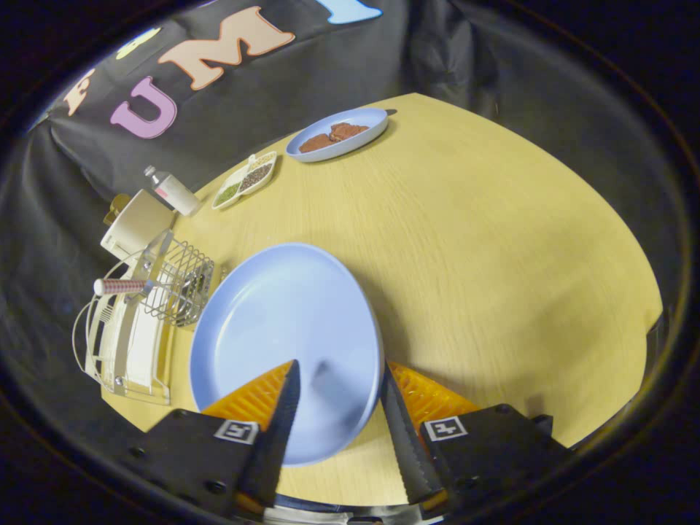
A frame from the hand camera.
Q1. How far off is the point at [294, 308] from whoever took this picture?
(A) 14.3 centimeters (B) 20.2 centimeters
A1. B

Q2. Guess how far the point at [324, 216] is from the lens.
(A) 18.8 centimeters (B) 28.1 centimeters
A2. B

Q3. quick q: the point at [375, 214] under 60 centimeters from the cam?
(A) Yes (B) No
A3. A

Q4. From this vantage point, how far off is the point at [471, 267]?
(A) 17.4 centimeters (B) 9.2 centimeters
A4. A

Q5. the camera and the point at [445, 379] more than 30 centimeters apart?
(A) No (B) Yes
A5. A

